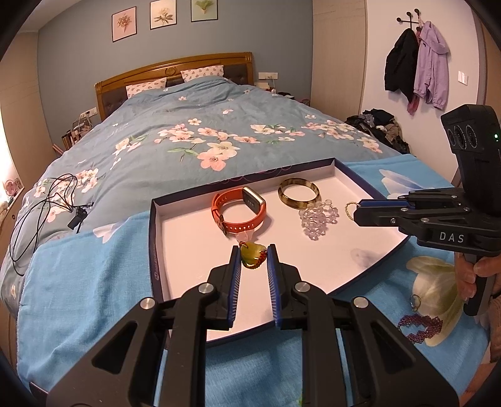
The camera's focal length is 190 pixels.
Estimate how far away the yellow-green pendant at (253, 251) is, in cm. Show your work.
Real size ~ 1.8 cm
Endpoints: (252, 242), (255, 268)
Size in pixels = sqrt((255 - 252)**2 + (268 - 242)**2) = 26 px
Depth = focal length * real size / size in pixels = 190 * 1.8 / 26 = 13.2 cm
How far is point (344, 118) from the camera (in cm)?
188.1
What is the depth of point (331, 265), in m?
0.189
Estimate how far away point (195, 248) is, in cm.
20.9
